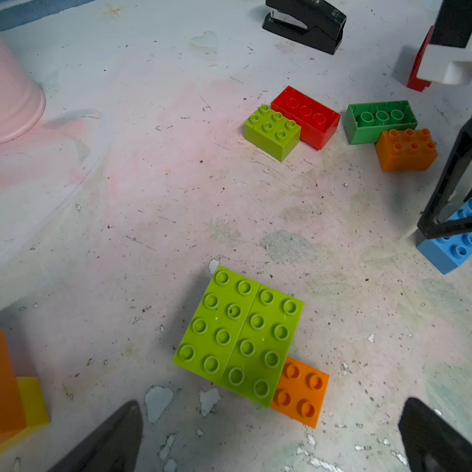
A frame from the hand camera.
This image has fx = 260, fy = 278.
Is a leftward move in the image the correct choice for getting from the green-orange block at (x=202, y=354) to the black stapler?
no
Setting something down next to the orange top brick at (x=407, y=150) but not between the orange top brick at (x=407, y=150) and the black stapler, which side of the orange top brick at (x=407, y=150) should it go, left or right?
right
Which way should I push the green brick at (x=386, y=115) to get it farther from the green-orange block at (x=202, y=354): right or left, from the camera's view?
right
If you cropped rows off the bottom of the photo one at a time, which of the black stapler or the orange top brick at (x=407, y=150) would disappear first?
the orange top brick
